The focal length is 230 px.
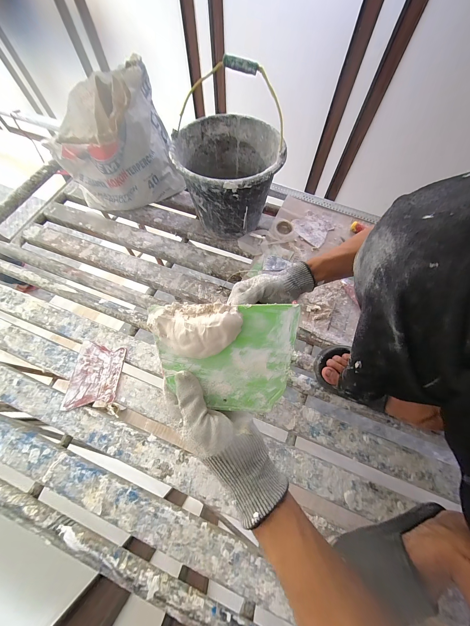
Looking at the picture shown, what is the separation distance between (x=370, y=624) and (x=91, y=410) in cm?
56.2

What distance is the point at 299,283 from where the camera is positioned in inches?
15.60

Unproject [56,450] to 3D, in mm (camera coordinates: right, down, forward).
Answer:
(-397, 305, 501)

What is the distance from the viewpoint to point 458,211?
0.478ft

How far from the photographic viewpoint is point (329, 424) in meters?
0.517

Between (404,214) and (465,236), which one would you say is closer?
(465,236)

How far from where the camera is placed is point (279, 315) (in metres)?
0.241

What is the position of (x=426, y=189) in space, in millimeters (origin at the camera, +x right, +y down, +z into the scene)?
(154, -100, 181)

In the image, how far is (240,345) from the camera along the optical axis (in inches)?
9.94

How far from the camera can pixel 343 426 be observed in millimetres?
516

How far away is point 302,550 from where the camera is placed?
0.217m

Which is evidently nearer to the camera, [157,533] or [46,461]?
[157,533]

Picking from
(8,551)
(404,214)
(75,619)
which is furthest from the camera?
(8,551)

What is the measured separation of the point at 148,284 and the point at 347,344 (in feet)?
1.887

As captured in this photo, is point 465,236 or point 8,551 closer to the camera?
point 465,236

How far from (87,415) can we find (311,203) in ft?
2.927

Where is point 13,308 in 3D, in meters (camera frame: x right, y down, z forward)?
(-0.623, -0.014, 0.634)

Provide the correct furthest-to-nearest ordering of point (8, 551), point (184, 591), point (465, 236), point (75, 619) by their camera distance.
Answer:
point (8, 551)
point (75, 619)
point (184, 591)
point (465, 236)

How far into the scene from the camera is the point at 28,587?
0.491 metres

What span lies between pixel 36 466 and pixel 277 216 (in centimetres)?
89.6

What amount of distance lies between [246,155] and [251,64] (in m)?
0.198

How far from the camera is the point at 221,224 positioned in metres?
0.641

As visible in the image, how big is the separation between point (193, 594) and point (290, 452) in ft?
0.981
